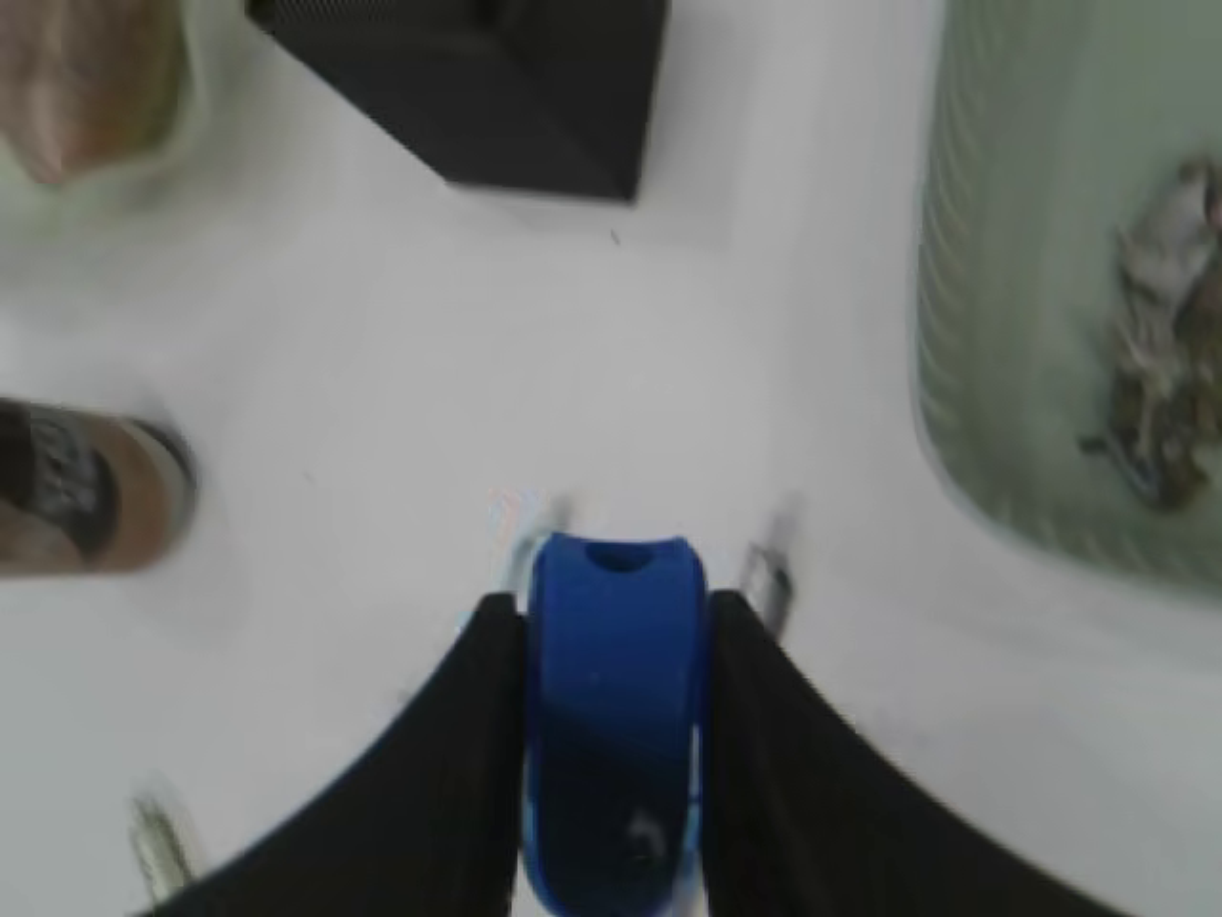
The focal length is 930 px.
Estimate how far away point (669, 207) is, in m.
0.314
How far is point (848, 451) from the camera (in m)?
0.288
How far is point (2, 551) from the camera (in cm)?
29.0
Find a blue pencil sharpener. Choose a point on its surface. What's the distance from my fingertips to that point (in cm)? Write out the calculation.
Where the fingertips would meet: at (605, 618), depth: about 12.1 cm
Blue pencil sharpener: at (611, 717), depth: about 9.9 cm
Ahead = object depth - fingertip depth = 9.9 - 12.1 = -2.2 cm
Right of the fingertips: about 0.1 cm
Down from the fingertips: about 0.6 cm
Distance = sqrt(ahead^2 + right^2 + down^2) = sqrt((-2.2)^2 + 0.1^2 + 0.6^2) = 2.3 cm
